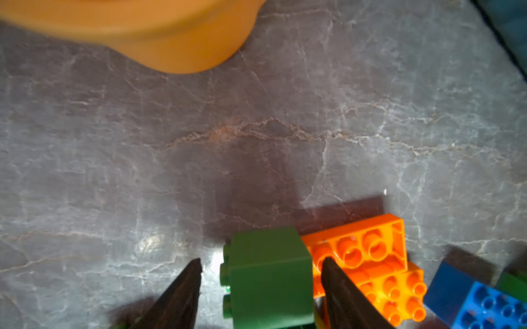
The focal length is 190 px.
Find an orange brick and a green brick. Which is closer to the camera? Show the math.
Orange brick: at (362, 250), depth: about 11.1 cm
Green brick: at (269, 281), depth: about 7.8 cm
Compare the depths: 7.8 < 11.1
Closer to the camera: green brick
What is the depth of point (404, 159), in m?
0.119
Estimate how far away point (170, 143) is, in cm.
10.3
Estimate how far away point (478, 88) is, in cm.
11.9
